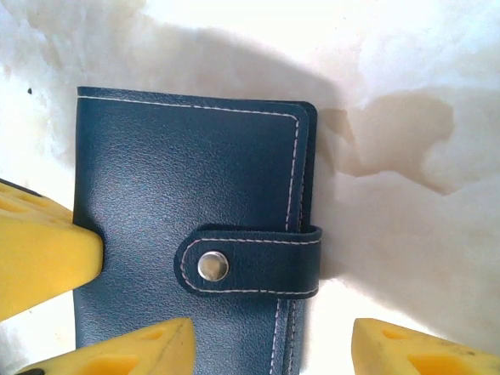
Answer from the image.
Q1. Before grasping the card holder @ 187,196, what lateral and vertical alignment move is needed?
A. 28 mm right, 29 mm up
B. 28 mm left, 29 mm down
C. 28 mm left, 29 mm up
D. 28 mm right, 29 mm down
A1. C. 28 mm left, 29 mm up

Q2. Along the gripper's axis, how far is the card holder @ 187,196 ahead of the jaws?
A. 57 mm
B. 107 mm
C. 30 mm
D. 16 mm
A2. C. 30 mm

